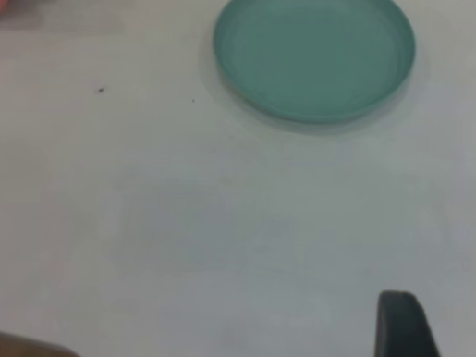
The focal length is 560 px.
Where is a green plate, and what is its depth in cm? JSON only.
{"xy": [314, 46], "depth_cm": 58.3}
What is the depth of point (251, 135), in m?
0.533
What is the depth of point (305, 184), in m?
0.506
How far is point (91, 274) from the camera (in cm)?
46.1
